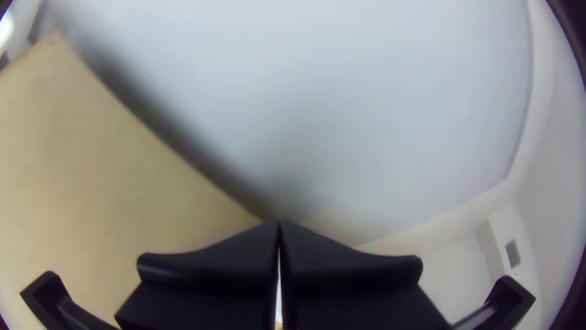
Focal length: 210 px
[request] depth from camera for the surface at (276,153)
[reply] 62.1 centimetres
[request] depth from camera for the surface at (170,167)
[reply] 34.0 centimetres
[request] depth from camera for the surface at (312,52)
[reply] 40.0 centimetres
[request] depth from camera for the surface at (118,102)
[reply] 26.7 centimetres
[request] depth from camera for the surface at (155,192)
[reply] 29.4 centimetres
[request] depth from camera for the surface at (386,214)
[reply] 88.1 centimetres
